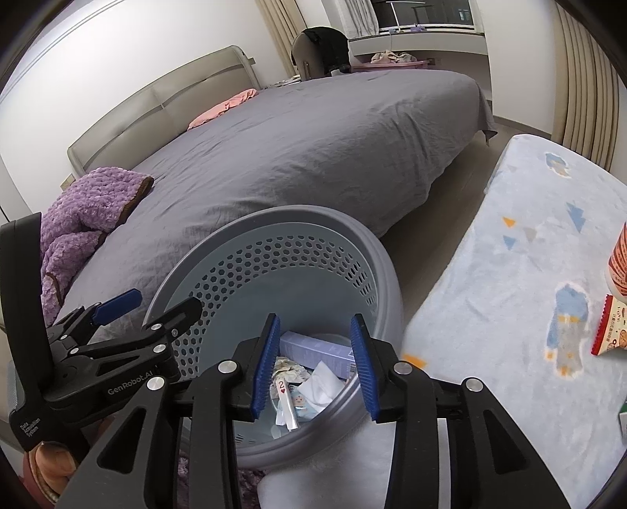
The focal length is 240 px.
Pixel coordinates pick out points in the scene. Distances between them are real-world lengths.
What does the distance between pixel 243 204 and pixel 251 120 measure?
1.816 ft

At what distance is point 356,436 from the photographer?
4.72 inches

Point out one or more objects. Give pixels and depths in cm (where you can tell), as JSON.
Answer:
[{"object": "playing card", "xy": [285, 403], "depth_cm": 31.5}, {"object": "lilac box", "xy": [314, 349], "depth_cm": 37.0}, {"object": "grey perforated basket", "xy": [274, 223], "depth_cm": 28.1}, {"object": "paper cup", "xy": [619, 262]}, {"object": "pale blue patterned cloth", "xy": [529, 274]}, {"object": "white wad", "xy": [323, 388], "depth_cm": 31.0}]

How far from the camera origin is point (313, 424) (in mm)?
114

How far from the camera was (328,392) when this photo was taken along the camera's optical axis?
307mm

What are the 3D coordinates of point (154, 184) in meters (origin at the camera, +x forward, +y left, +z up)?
(0.606, 0.507, 0.262)

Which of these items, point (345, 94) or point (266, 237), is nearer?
point (266, 237)

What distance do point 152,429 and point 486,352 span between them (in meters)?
0.181

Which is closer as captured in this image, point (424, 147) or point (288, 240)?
point (288, 240)

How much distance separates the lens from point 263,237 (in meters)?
0.296

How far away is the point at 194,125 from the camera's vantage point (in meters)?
1.576

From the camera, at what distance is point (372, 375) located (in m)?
0.075

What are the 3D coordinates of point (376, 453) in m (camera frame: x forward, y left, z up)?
(0.109, -0.037, -0.112)

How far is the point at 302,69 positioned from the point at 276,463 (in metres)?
2.152

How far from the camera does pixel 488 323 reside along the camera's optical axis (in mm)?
136

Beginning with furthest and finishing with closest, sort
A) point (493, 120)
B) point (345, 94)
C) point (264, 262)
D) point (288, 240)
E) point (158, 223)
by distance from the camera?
1. point (493, 120)
2. point (345, 94)
3. point (158, 223)
4. point (264, 262)
5. point (288, 240)

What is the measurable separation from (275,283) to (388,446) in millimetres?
269

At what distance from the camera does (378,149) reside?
0.437 m
